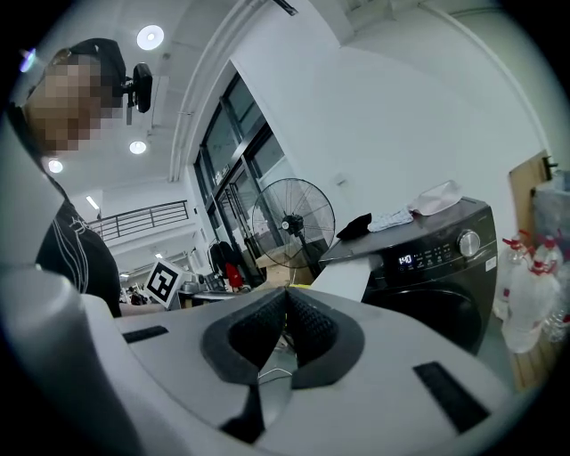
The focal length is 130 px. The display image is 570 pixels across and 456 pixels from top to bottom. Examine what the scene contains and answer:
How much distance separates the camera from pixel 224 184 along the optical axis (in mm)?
2974

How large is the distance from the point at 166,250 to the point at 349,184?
19.925ft

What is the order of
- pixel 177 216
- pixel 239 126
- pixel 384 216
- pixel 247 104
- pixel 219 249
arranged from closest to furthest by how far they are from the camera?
pixel 384 216 < pixel 247 104 < pixel 239 126 < pixel 219 249 < pixel 177 216

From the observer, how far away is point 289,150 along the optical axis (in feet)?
4.411

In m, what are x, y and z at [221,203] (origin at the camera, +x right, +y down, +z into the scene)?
(-1.797, -0.577, 3.466)

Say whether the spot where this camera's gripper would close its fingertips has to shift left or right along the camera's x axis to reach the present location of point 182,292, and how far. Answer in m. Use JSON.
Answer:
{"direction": "left", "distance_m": 0.158}

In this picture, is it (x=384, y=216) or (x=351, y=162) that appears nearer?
(x=384, y=216)

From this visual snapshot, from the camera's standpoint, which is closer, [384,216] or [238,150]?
[384,216]

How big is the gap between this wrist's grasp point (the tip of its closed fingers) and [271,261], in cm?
166.2

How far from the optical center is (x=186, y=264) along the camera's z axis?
4.407 m

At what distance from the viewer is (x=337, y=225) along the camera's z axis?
121.7cm

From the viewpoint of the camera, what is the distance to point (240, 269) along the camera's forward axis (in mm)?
3296

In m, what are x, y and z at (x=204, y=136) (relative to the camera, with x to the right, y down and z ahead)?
(-2.647, -2.826, 3.481)

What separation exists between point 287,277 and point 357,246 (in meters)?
1.224

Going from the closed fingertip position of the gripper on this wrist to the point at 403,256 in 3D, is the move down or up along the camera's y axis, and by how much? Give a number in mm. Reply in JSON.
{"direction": "down", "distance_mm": 35}

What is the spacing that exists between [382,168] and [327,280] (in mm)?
962

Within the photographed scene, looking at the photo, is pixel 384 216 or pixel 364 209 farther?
pixel 364 209

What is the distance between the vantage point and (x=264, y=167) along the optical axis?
2.264 meters

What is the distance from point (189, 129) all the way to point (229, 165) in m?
2.612

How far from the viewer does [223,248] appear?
10.408ft

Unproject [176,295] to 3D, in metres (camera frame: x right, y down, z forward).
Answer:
(-0.172, 0.111, 0.161)

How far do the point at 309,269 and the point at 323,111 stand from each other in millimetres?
1829

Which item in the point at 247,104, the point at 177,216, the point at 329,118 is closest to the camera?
the point at 329,118

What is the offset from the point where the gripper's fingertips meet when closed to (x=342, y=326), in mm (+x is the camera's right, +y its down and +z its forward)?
(34, -3, -52)

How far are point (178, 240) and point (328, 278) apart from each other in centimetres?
590.8

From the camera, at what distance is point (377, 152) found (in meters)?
0.852

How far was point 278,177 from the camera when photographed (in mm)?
2014
